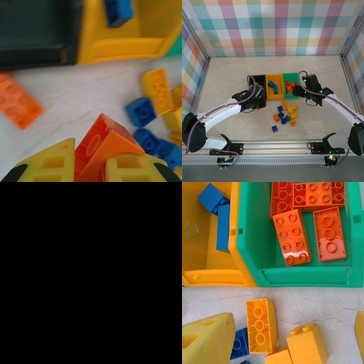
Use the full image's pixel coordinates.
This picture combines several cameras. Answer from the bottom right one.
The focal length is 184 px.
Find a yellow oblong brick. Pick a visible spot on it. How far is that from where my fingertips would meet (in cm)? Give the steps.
Where the fingertips would meet: at (294, 321), depth: about 9.3 cm
Yellow oblong brick: at (261, 324), depth: about 23.1 cm
Forward = object depth - fingertip depth = 23.1 - 9.3 = 13.8 cm
Right of the fingertips: about -4.0 cm
Down from the fingertips: about 5.5 cm
Distance = sqrt(forward^2 + right^2 + down^2) = sqrt(13.8^2 + (-4.0)^2 + 5.5^2) = 15.4 cm
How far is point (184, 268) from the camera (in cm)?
25.3
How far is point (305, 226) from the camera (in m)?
0.24
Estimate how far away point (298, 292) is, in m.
0.24
